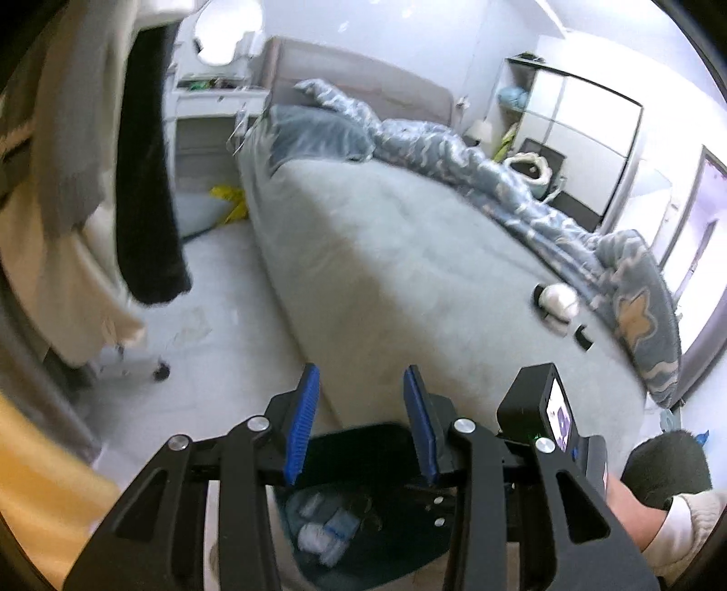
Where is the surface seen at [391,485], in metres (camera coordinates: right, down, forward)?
(0.054, 0.325, 0.414)

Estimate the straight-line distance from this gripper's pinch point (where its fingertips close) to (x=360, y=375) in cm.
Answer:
32.9

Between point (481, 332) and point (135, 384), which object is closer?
point (481, 332)

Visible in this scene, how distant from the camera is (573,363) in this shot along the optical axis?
0.32 m

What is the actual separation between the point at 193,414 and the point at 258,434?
2.096ft

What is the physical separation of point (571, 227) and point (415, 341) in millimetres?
1026

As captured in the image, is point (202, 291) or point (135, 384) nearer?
point (135, 384)

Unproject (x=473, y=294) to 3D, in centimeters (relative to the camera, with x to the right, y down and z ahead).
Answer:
(16.8, -0.9, 39.5)

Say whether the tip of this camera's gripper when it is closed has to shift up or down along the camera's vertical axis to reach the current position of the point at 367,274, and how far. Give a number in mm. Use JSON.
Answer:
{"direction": "up", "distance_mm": 77}

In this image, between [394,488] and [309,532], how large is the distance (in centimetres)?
19.1

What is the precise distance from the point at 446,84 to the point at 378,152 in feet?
4.99

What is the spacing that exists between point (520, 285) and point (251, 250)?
1.01 meters

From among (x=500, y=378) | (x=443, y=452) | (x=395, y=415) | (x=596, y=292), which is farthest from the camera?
(x=596, y=292)

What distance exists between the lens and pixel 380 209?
0.58 metres

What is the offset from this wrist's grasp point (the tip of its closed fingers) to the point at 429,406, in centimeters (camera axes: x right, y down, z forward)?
(2.3, 0.1, -4.2)

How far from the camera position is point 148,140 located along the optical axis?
10.33 inches

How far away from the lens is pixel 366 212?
1.839 ft

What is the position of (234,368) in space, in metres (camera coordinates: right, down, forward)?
(-0.338, 0.179, 0.678)

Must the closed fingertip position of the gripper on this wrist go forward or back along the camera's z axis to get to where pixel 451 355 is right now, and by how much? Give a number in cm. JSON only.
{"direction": "forward", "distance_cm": 19.1}

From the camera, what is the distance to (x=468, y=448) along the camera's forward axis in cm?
6.8

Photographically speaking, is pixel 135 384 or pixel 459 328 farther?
pixel 135 384

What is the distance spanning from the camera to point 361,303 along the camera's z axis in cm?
44.9

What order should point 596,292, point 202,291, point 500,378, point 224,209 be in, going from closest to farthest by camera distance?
point 500,378 < point 596,292 < point 202,291 < point 224,209

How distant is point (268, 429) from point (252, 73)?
186.0 cm

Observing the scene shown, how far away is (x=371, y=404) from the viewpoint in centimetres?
42.6

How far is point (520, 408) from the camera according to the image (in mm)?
126

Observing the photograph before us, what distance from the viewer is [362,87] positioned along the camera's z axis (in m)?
1.41
